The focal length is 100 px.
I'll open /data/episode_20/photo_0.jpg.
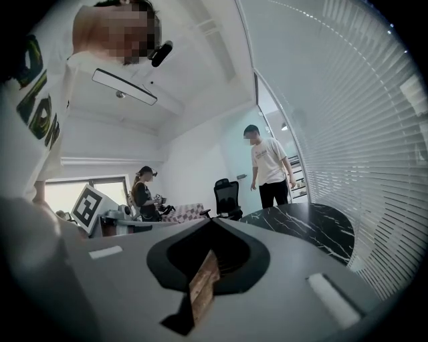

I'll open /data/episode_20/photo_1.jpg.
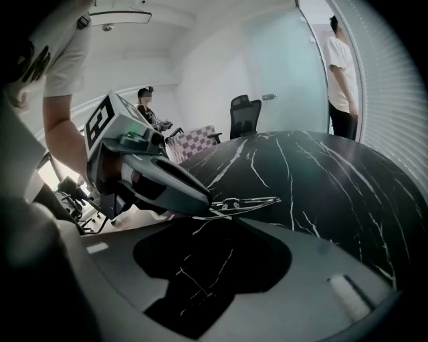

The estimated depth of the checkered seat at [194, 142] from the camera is 4 feet.
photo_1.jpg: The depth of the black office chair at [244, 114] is 4 feet.
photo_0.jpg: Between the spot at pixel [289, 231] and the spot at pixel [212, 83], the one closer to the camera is the spot at pixel [289, 231].
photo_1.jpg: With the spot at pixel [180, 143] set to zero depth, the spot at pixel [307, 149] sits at -3 feet.
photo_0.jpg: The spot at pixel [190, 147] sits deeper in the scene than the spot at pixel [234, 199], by 3 feet.
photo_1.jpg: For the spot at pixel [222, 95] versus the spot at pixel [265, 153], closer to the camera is the spot at pixel [265, 153].
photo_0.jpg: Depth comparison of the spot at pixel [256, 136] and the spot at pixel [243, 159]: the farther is the spot at pixel [243, 159].
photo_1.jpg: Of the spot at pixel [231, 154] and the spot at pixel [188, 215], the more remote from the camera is the spot at pixel [231, 154].
